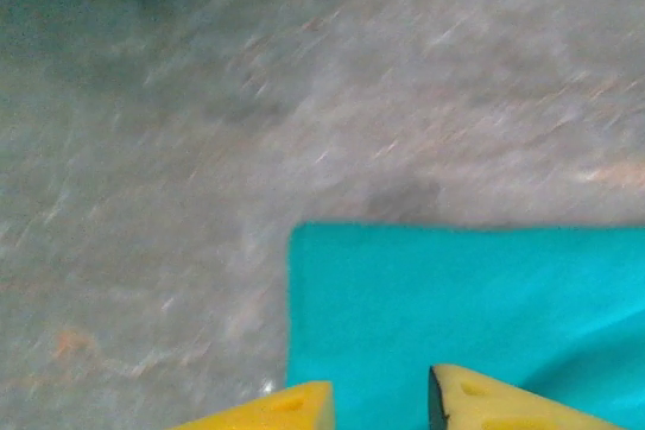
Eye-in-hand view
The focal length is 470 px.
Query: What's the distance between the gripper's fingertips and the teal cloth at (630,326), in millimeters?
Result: about 129 millimetres
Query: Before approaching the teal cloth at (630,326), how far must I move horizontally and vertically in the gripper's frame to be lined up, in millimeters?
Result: right by 96 millimetres and down by 43 millimetres
